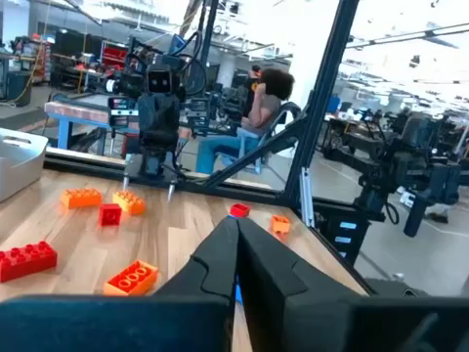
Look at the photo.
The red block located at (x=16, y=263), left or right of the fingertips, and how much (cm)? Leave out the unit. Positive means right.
-23.7
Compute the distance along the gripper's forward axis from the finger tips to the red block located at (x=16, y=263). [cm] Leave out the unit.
20.9
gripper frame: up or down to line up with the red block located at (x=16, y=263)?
down
